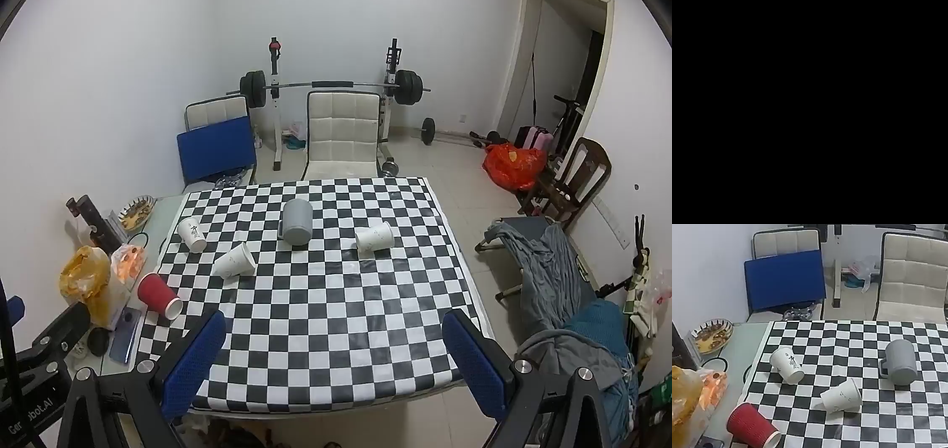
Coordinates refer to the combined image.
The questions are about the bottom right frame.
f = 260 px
Less than 28 centimeters from the camera: is that where the grey mug near (900, 363) is? Return a boolean. Answer: False
Tell which is farther away: the spot at pixel (734, 249) or the red ribbed paper cup near (753, 427). Answer: The spot at pixel (734, 249).
Can you measure the barbell rack near (889, 226) to the spot at pixel (830, 275), in centimeters? Answer: 86.1 centimeters.
The spot at pixel (940, 304) and the barbell rack near (889, 226): which of them is farther from the lens? Answer: The barbell rack near (889, 226).
Would you say the spot at pixel (846, 399) is behind the spot at pixel (830, 275), depth-wise, from the camera's view? Return a boolean. Answer: False
How far would I have to move to get from the grey mug near (900, 363) to the red ribbed paper cup near (753, 427) in a straight line, in centimeters? Answer: 40.3 centimeters.
